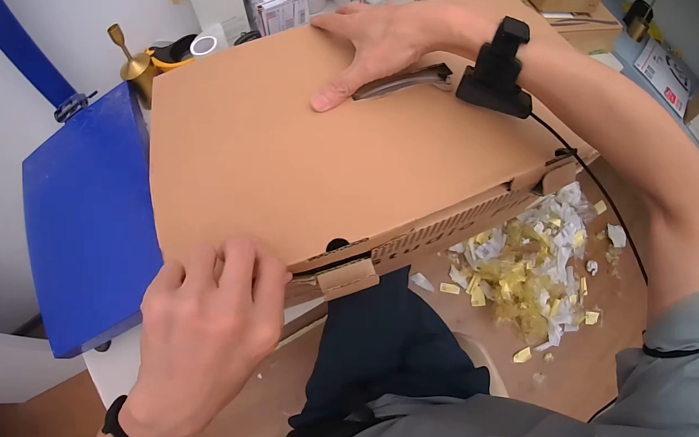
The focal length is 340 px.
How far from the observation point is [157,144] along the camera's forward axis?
29.0 centimetres

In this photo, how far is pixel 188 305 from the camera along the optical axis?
0.164 m

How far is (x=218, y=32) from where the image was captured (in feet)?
1.751

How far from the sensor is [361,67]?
27.4 centimetres

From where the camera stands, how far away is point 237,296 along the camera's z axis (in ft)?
0.586

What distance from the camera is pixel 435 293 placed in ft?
3.875

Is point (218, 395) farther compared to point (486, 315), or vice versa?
point (486, 315)

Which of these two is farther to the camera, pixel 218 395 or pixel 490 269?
pixel 490 269

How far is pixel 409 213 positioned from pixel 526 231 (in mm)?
1028

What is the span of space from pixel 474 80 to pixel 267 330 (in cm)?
25.1

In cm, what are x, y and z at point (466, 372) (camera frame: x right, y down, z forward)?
(22.4, 30.2, 58.3)

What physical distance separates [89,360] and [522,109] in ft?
2.342

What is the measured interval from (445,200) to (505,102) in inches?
4.02

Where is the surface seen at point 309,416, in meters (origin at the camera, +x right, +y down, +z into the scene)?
(-0.070, 0.364, 0.546)

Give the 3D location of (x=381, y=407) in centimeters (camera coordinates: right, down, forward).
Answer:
(5.2, 31.1, 49.5)

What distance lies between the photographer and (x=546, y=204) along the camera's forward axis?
3.762 feet

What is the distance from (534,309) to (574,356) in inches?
12.12

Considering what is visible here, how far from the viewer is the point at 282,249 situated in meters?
0.256

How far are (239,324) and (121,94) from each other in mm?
533

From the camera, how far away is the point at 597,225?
120.8 cm
